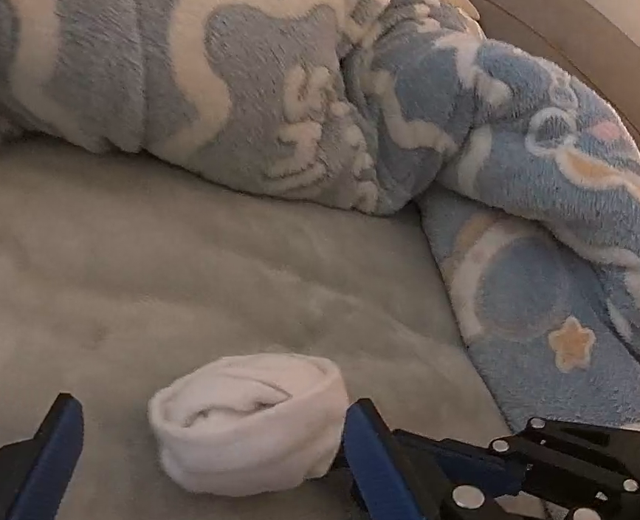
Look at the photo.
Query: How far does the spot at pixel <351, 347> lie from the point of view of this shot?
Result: Approx. 22.9 centimeters
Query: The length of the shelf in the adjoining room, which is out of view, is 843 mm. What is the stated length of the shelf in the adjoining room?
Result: The stated length of the shelf is 843 mm.
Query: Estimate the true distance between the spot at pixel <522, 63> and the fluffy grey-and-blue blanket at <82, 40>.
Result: Approx. 26.9 centimeters
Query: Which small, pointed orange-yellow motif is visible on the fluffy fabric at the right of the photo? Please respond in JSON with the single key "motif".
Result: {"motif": "star"}
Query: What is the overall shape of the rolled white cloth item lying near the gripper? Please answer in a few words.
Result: A rounded bundle
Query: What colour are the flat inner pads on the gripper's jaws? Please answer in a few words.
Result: Dark blue
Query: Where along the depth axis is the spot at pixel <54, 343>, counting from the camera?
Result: Approx. 13.6 centimeters
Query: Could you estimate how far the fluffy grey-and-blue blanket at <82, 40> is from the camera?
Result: Approx. 15.3 centimeters
